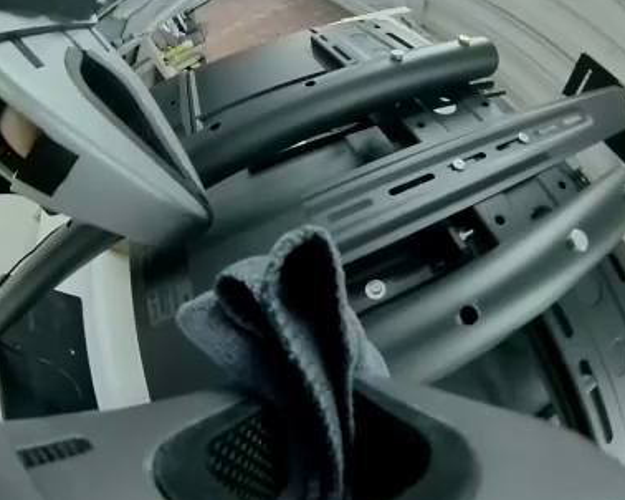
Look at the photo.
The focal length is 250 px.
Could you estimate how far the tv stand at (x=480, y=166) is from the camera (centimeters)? 19.0 cm
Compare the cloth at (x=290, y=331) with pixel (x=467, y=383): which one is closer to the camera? The cloth at (x=290, y=331)
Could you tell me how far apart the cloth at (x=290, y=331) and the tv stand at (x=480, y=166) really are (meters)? 0.218 m
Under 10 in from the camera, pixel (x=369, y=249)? Yes
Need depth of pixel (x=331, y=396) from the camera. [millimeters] 75 mm
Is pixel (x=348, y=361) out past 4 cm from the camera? Yes
